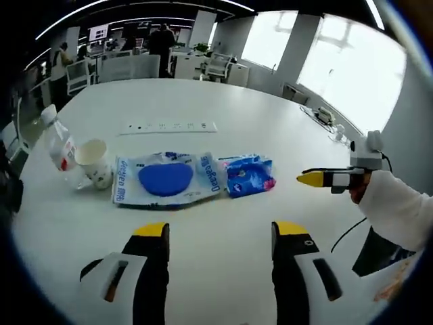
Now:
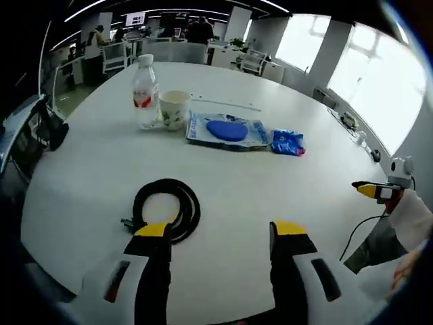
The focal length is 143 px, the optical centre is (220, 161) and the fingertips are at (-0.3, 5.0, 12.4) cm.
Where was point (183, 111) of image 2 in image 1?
[102, 168]
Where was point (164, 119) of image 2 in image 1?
[89, 178]
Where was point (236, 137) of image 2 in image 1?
[175, 188]
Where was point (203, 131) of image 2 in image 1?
[135, 186]
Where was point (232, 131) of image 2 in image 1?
[171, 180]
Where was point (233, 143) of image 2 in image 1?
[171, 199]
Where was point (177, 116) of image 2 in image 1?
[98, 175]
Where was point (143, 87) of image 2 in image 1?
[57, 147]
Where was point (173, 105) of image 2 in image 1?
[87, 166]
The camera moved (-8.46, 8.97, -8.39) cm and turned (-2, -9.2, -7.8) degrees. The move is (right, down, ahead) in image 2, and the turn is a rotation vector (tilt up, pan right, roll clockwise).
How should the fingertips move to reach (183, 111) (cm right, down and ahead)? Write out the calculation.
Match in image 1: (102, 168)
Lens distortion: too large to triangulate
Depth ≈ 29.4 cm
Right of the camera ≈ -8.1 cm
Down from the camera ≈ -10.9 cm
Offset = (right, down, depth) - fingertips = (-8.1, -10.9, 29.4) - (-0.3, 5.0, 12.4) = (-7.8, -15.9, 17.0) cm
If I closed now, would that point be between the fingertips? no
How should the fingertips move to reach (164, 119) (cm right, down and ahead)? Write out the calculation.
Match in image 1: (89, 178)
Lens distortion: too large to triangulate
Depth ≈ 30.2 cm
Right of the camera ≈ -13.0 cm
Down from the camera ≈ -9.5 cm
Offset = (right, down, depth) - fingertips = (-13.0, -9.5, 30.2) - (-0.3, 5.0, 12.4) = (-12.7, -14.5, 17.8) cm
If I closed now, would that point be between the fingertips? no
